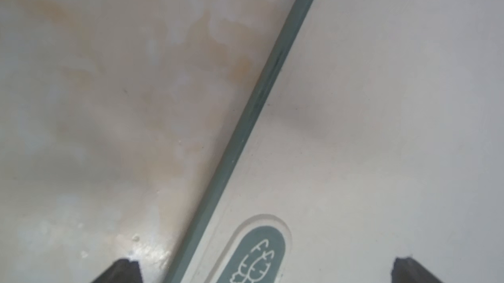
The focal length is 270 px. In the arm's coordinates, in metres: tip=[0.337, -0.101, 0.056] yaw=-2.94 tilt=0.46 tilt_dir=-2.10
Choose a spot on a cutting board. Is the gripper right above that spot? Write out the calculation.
Cutting board: pixel (433, 134)
Spot straight below the gripper: (224, 200)
Offset right in the image ~ 0.132 m
Offset up in the image ~ 0.023 m
Image right, in the arm's axes = (cos(yaw), sin(yaw)) = (cos(-2.94), sin(-2.94)) = (-0.980, -0.200)
Image up, in the arm's axes = (-sin(yaw), cos(yaw)) = (0.200, -0.980)
Move = offset right * image right + offset up * image up = 0.132 * (-0.980, -0.200) + 0.023 * (0.200, -0.980) = (-0.125, -0.049) m
Target = tip + move = (0.337, -0.101) + (-0.125, -0.049) = (0.212, -0.150) m
Length of the move = sqrt((-0.125)**2 + (-0.049)**2) = 0.134 m
Lined up (within 0.02 m)? 0.134 >= 0.02, so no
